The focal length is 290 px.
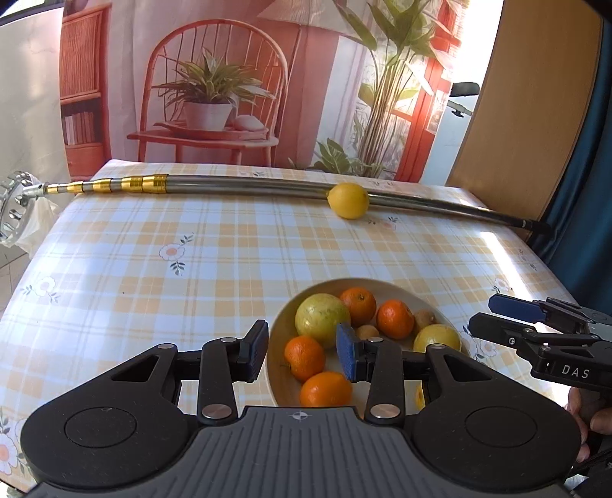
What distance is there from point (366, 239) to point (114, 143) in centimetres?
80.4

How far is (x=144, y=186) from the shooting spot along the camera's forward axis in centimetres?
38.7

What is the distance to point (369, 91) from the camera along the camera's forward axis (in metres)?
0.713

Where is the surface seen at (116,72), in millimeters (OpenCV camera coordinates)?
(-522, -530, 558)

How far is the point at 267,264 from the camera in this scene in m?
0.328

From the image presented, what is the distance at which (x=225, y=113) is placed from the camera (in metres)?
0.719

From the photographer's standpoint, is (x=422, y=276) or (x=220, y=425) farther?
(x=422, y=276)

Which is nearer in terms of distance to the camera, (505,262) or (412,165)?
(505,262)

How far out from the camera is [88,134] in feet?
2.137

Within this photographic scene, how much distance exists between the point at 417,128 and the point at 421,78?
0.555ft

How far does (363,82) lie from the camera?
0.695m

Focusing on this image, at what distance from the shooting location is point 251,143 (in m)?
0.794

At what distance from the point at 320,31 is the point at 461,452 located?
33.25 inches

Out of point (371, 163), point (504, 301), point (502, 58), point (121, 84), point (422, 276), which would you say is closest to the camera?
point (504, 301)

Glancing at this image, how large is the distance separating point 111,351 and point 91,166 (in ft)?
2.727

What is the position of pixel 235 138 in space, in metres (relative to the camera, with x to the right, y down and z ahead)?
(-0.189, -0.354, 0.773)

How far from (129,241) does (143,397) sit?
31.2cm

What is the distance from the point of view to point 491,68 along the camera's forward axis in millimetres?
519

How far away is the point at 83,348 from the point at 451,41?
3.515 ft

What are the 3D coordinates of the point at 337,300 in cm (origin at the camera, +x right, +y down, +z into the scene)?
(3.1, 3.5, 24.2)

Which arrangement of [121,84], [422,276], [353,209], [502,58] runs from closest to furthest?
[422,276] → [353,209] → [502,58] → [121,84]

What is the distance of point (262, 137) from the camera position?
787mm

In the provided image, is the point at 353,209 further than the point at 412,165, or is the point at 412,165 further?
the point at 412,165
